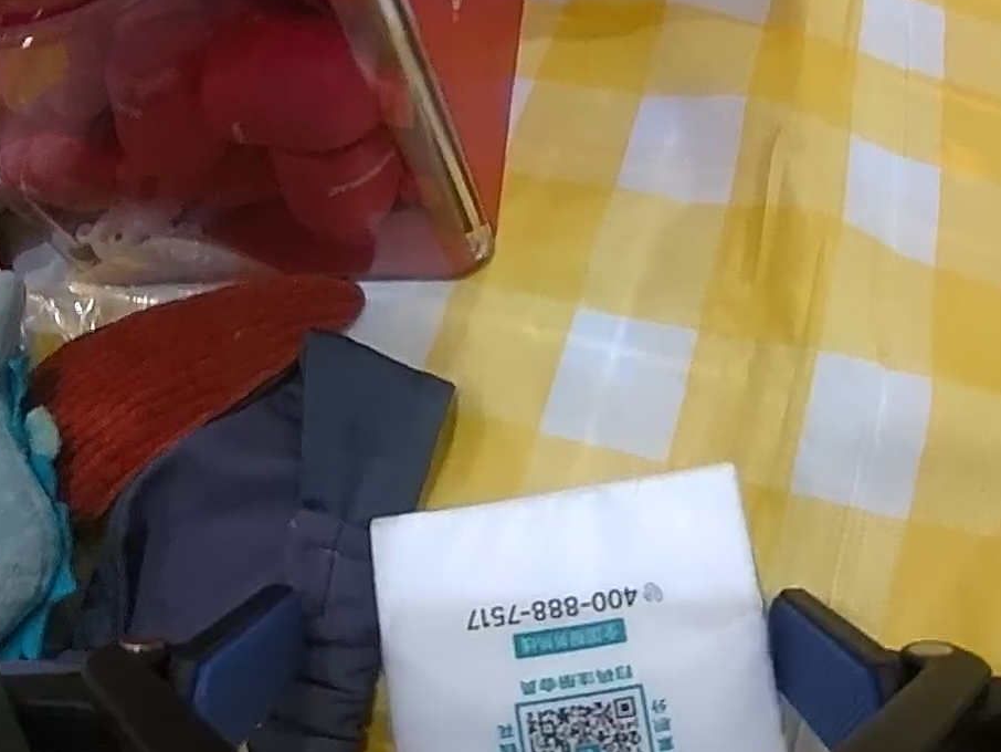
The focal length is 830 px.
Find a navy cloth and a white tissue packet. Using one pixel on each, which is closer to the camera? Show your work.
Navy cloth: pixel (275, 491), depth ≈ 16.9 cm
White tissue packet: pixel (577, 640), depth ≈ 13.1 cm
Compare the depths: 13.1 < 16.9
Closer: white tissue packet
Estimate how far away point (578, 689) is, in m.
0.129
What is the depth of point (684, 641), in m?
0.130
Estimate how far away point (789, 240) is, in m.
0.178
